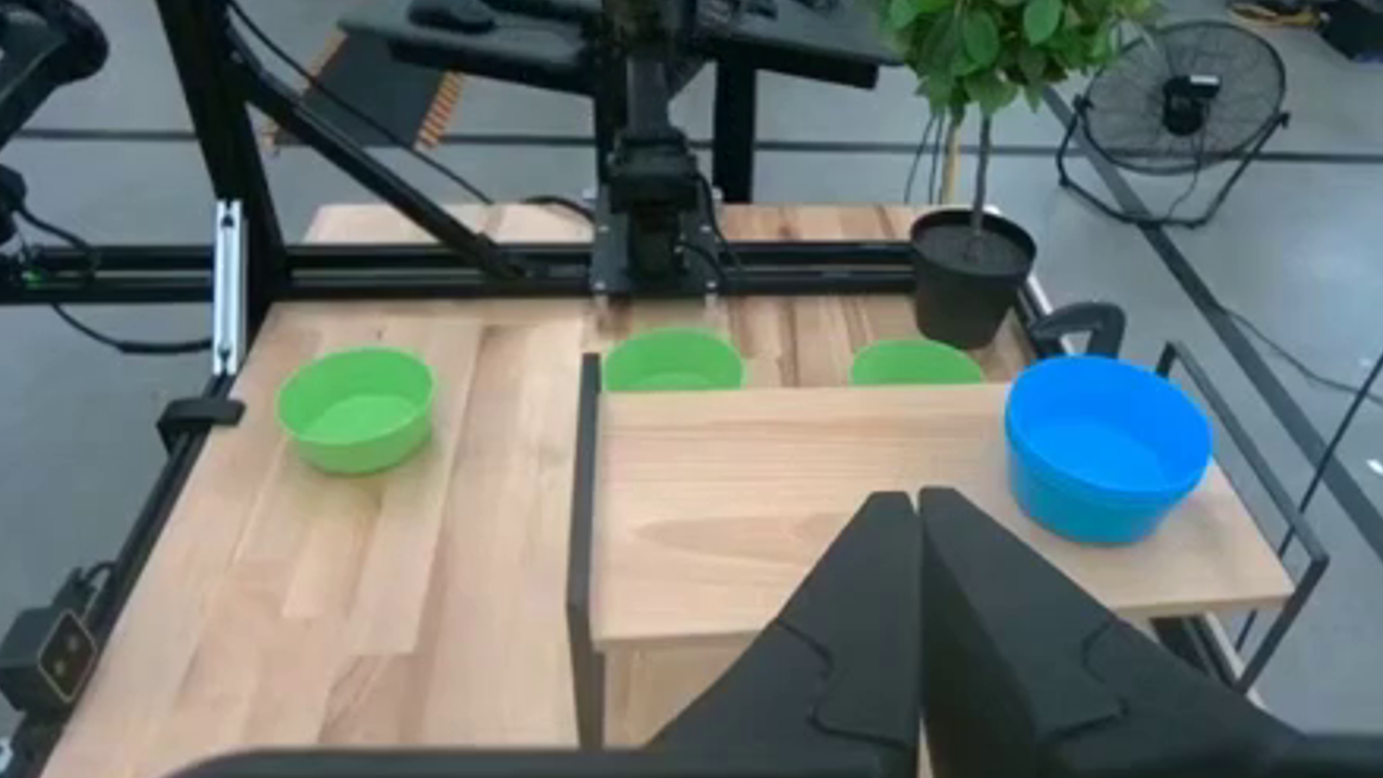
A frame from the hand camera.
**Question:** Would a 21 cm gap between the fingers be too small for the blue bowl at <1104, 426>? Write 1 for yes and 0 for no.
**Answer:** 0

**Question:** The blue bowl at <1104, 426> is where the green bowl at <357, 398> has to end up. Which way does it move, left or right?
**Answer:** right

